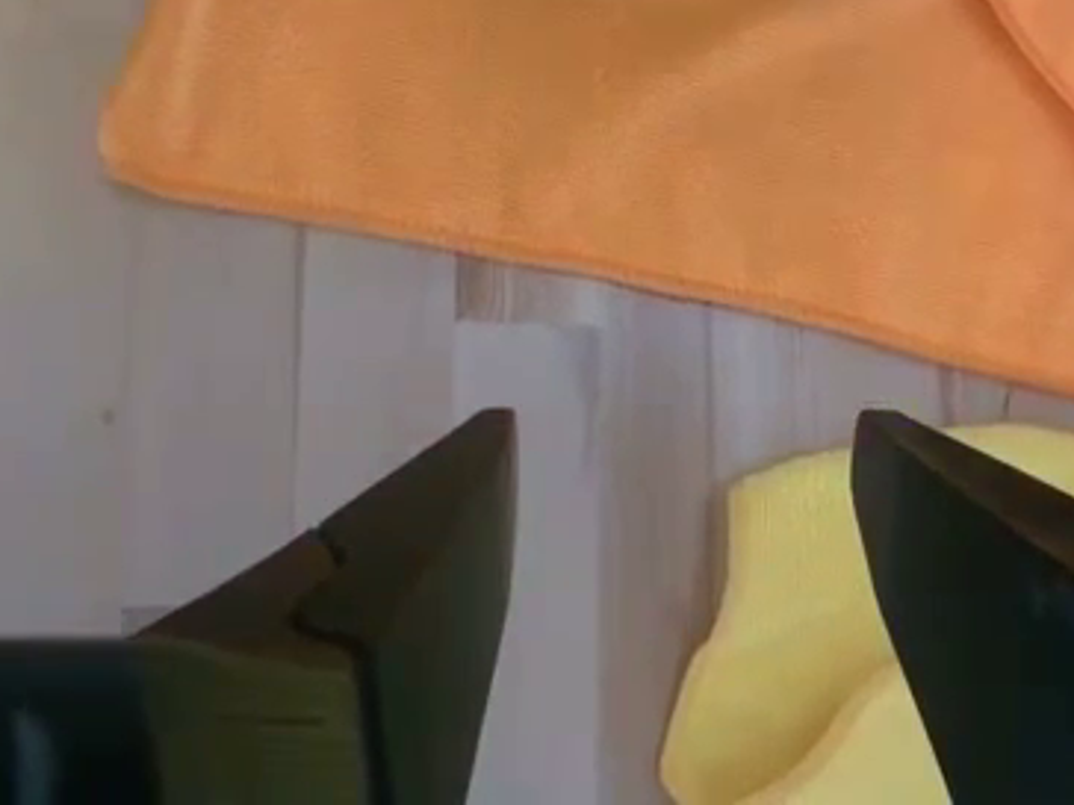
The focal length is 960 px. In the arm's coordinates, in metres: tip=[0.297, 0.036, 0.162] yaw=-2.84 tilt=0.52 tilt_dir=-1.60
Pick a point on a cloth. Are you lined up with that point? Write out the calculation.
Cloth: at (801, 732)
Spot straight below the gripper: (525, 419)
Error right in the image ≈ 0.081 m
Error up in the image ≈ -0.090 m
Image right, in the arm's axes = (cos(yaw), sin(yaw)) = (cos(-2.84), sin(-2.84)) = (-0.955, -0.297)
Image up, in the arm's axes = (-sin(yaw), cos(yaw)) = (0.297, -0.955)
Move = error right × image right + error up × image up = 0.081 × (-0.955, -0.297) + (-0.090) × (0.297, -0.955) = (-0.104, 0.062) m
Goal = tip + move = (0.297, 0.036) + (-0.104, 0.062) = (0.193, 0.098) m
Length of the move = √((-0.104)² + 0.062²) = 0.121 m
Lined up (within 0.02 m)? 0.121 ≥ 0.02, so no
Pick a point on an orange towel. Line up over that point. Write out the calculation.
Orange towel: at (818, 116)
Spot straight below the gripper: (525, 419)
Error right in the image ≈ 0.096 m
Error up in the image ≈ 0.099 m
Image right, in the arm's axes = (cos(yaw), sin(yaw)) = (cos(-2.84), sin(-2.84)) = (-0.955, -0.297)
Image up, in the arm's axes = (-sin(yaw), cos(yaw)) = (0.297, -0.955)
Move = error right × image right + error up × image up = 0.096 × (-0.955, -0.297) + 0.099 × (0.297, -0.955) = (-0.062, -0.123) m
Goal = tip + move = (0.297, 0.036) + (-0.062, -0.123) = (0.235, -0.087) m
Length of the move = √((-0.062)² + (-0.123)²) = 0.138 m
Already lined up (within 0.02 m)? 0.138 ≥ 0.02, so no
